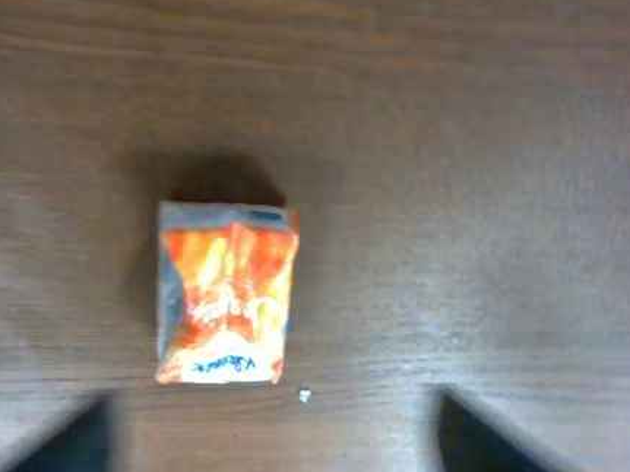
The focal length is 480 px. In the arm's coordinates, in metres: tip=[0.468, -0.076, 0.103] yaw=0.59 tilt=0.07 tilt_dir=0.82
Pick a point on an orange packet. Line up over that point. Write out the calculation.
Orange packet: at (228, 243)
Where the gripper would land: (259, 241)
Gap right in the image ≈ -0.011 m
Gap up in the image ≈ -0.001 m
Image right, in the arm's axes = (cos(yaw), sin(yaw)) = (cos(0.59), sin(0.59)) = (0.831, 0.556)
Image up, in the arm's axes = (-sin(yaw), cos(yaw)) = (-0.556, 0.831)
Move = gap right * image right + gap up * image up = -0.011 * (0.831, 0.556) + (-0.001) * (-0.556, 0.831) = (-0.009, -0.007) m
New position = tip + move = (0.468, -0.076) + (-0.009, -0.007) = (0.459, -0.083) m
Length of the move = sqrt((-0.009)^2 + (-0.007)^2) = 0.011 m
Lined up before moving (within 0.02 m)? 0.011 < 0.02, so yes
